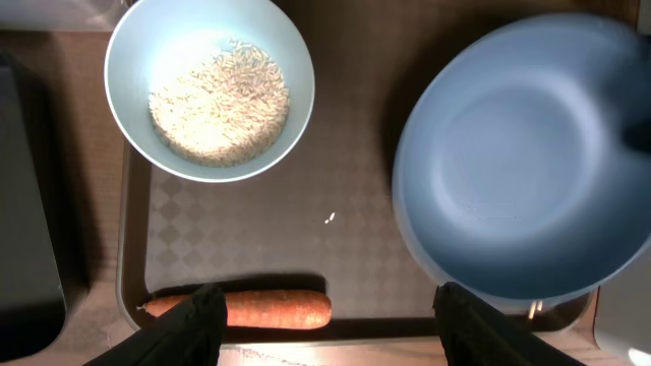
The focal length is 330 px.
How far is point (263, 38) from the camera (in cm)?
22.4
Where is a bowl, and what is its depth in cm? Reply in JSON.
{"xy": [168, 32], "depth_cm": 21.1}
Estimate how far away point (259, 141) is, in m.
0.23
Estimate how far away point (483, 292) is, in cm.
23.3
